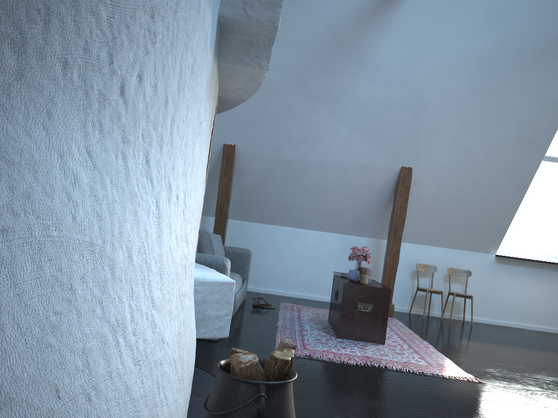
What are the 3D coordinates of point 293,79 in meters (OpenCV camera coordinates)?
(0.16, -1.46, 5.43)

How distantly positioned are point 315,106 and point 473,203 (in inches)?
95.5

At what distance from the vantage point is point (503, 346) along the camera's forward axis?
4958 mm

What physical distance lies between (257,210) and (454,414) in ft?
14.2

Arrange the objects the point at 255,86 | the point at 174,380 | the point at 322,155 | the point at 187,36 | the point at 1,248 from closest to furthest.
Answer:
the point at 1,248
the point at 174,380
the point at 187,36
the point at 255,86
the point at 322,155

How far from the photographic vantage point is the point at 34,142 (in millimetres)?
759

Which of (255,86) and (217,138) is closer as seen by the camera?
(255,86)

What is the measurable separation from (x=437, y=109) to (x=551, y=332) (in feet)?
11.7

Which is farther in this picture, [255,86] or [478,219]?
[478,219]

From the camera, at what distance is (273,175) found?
6.24 metres

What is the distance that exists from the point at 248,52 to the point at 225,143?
4.49 metres

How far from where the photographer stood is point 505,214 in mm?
6243

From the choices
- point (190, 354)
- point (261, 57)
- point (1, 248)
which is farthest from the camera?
point (261, 57)

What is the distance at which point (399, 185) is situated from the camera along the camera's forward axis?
5.99 meters

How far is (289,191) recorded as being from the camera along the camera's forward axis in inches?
251

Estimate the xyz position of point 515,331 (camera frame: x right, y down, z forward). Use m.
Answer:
(3.02, 1.57, 6.18)

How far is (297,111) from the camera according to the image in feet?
18.6

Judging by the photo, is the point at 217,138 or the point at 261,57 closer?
the point at 261,57

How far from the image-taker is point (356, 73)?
17.4 feet

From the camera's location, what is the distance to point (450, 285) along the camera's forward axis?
6.49 metres

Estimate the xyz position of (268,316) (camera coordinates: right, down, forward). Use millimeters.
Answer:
(-107, 1086, 4875)

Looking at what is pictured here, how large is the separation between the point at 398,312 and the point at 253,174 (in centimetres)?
270

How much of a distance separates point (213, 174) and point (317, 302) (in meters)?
2.19
